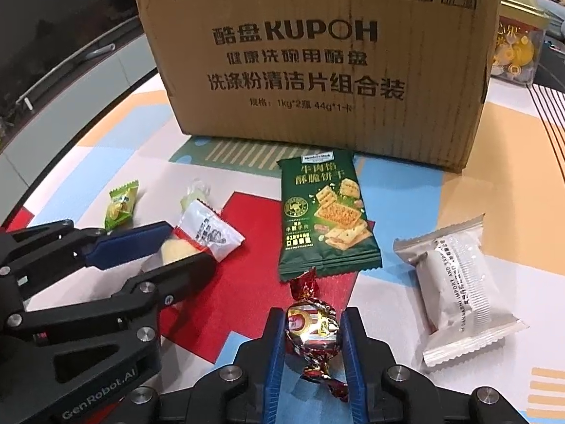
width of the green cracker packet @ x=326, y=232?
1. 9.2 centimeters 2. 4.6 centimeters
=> 2.
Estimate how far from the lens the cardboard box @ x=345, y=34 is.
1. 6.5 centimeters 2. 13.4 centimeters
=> 2.
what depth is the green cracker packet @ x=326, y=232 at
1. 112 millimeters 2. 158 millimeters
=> 2.
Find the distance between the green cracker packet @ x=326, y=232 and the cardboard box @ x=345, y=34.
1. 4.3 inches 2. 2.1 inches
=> 1.
